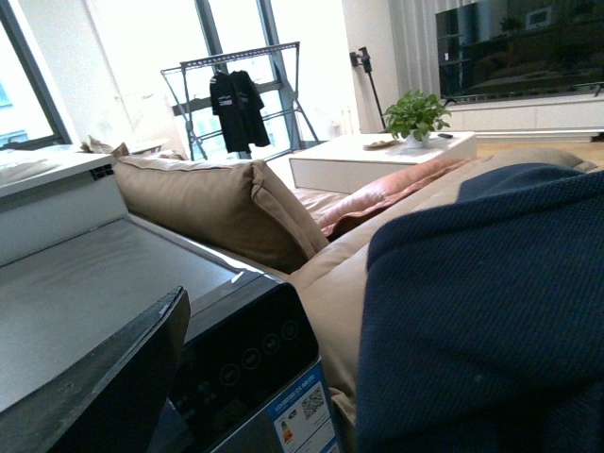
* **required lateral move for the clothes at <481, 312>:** Right
